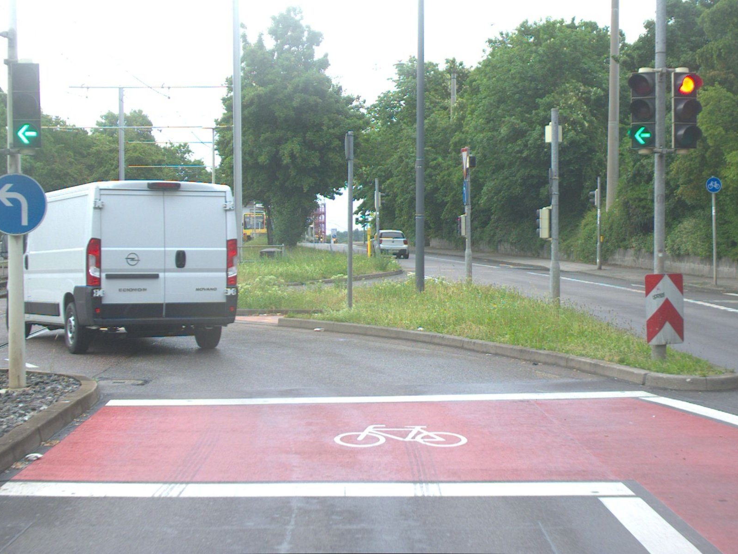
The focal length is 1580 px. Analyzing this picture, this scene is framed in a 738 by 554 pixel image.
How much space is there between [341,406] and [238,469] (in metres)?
3.74

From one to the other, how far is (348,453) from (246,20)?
5386 cm

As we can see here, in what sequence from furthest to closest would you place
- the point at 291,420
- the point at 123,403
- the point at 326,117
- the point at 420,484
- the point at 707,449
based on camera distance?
the point at 326,117, the point at 123,403, the point at 291,420, the point at 707,449, the point at 420,484

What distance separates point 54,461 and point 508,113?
66168mm

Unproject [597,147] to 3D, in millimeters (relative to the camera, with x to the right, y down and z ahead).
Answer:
(10243, -5755, 71048)

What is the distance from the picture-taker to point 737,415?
13470mm

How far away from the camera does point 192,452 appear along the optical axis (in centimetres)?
1120

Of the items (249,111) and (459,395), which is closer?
(459,395)

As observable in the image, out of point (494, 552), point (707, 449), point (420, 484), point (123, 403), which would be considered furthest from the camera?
point (123, 403)

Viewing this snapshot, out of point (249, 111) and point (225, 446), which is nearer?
point (225, 446)

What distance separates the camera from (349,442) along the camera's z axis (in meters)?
11.8

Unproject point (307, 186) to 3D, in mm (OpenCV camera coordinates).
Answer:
(-2842, -4140, 73034)

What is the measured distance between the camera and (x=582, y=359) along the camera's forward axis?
17.4 m

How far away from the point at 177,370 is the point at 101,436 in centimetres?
602

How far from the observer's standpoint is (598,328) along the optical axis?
19.7 m

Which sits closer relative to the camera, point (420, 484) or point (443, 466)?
point (420, 484)

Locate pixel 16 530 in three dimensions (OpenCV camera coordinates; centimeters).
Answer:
(-185, 132, 828)

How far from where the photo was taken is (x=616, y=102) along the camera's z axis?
73.2 meters

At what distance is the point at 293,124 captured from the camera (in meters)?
71.6

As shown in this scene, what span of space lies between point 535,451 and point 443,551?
370cm

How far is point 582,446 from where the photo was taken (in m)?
11.6

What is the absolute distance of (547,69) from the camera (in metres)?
76.5

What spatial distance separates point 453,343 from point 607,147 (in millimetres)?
51827
